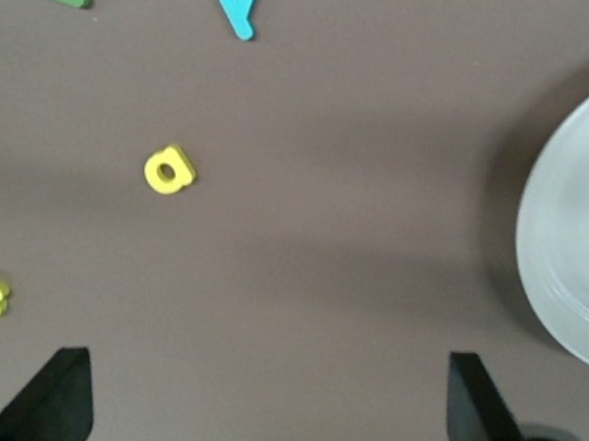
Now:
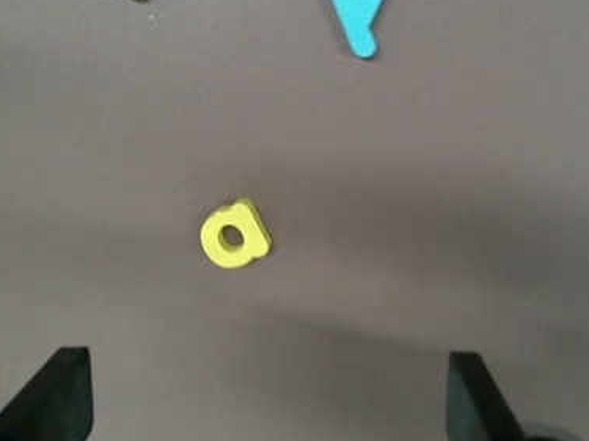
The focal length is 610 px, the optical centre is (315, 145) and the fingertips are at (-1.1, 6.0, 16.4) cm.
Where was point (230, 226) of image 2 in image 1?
[165, 164]
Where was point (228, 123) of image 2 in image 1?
[156, 91]
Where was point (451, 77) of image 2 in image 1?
[309, 50]
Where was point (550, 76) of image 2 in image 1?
[381, 44]
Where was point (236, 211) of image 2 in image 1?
[167, 153]
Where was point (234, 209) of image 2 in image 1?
[166, 152]
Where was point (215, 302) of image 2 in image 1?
[161, 217]
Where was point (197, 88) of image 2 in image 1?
[131, 68]
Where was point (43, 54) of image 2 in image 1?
[20, 51]
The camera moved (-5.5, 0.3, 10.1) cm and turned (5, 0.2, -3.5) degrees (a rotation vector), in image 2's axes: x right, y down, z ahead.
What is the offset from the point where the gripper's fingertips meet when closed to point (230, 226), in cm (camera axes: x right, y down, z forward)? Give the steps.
Same point in image 1: (165, 164)
Lens distortion: small
Without the rotation = (165, 164) rotated by (-5, -0.2, 3.5) degrees = (159, 208)
Disparity in x = 159 - 230 = -71 px
Pixels from centre = 159 - 315 = -156 px
Depth = (focal length × move right - pixels from centre × move ahead) / disparity = (610 × (-5.5) - (-156) × 10.1) / (-71) = (-3355 - (-1575.6)) / (-71) = -1779.4 / (-71) = 25.1 cm
Right of the camera = (x - centre x) × depth / focal length = (230 - 315) × 25.1 / 610 = -3.5 cm
Down from the camera = (y - centre y) × depth / focal length = (226 - 145) × 25.1 / 610 = 3.3 cm
Offset = (right, down, depth) - fingertips = (-3.5, 3.3, 25.1) - (-1.1, 6.0, 16.4) = (-2.4, -2.7, 8.7) cm
Between the fingers? no
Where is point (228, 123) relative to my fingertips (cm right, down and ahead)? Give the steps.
Same point in image 1: (156, 91)
Lens distortion: small
Without the rotation = (156, 91) rotated by (-5, -0.2, 3.5) degrees = (156, 135)
Disparity in x = 156 - 228 = -72 px
Pixels from centre = 156 - 315 = -159 px
Depth = (focal length × move right - pixels from centre × move ahead) / disparity = (610 × (-5.5) - (-159) × 10.1) / (-72) = (-3355 - (-1605.9)) / (-72) = -1749.1 / (-72) = 24.3 cm
Right of the camera = (x - centre x) × depth / focal length = (228 - 315) × 24.3 / 610 = -3.5 cm
Down from the camera = (y - centre y) × depth / focal length = (123 - 145) × 24.3 / 610 = -0.9 cm
Offset = (right, down, depth) - fingertips = (-3.5, -0.9, 24.3) - (-1.1, 6.0, 16.4) = (-2.4, -6.9, 7.9) cm
Between the fingers? no
